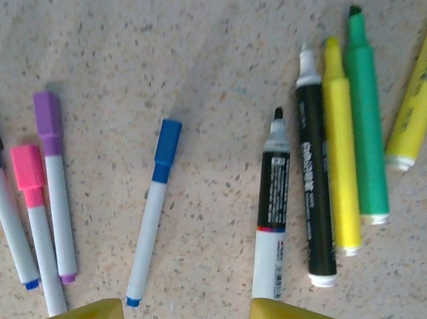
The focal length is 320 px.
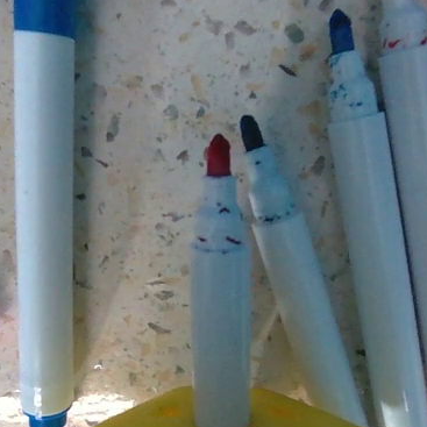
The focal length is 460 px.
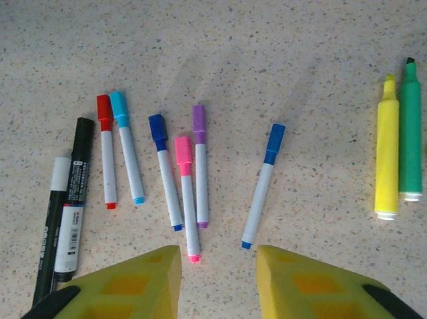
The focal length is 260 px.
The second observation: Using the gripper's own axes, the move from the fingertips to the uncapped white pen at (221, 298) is 0 centimetres to the left, 4 centimetres up and 1 centimetre back.
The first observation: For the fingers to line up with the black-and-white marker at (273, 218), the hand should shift 5 centimetres to the right.
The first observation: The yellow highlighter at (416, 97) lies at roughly 17 centimetres from the camera.
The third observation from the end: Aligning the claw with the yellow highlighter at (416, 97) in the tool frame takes 13 centimetres to the right and 5 centimetres up.
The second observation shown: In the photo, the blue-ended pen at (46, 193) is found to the left of the gripper.
